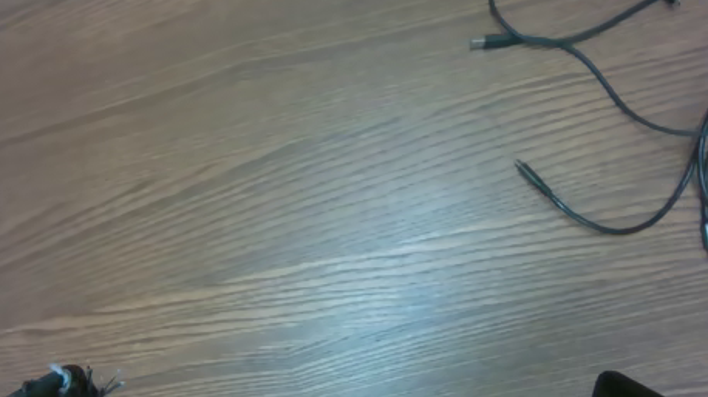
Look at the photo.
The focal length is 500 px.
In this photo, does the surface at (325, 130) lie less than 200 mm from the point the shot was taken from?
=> nope
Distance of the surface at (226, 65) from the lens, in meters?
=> 0.532 m, roughly.
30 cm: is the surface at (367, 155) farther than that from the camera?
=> yep
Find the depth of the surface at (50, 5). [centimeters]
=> Maybe 59.0 cm.
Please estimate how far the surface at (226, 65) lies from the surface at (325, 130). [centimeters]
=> 13.4 cm
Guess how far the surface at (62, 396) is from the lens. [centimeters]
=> The depth is 8.1 cm.
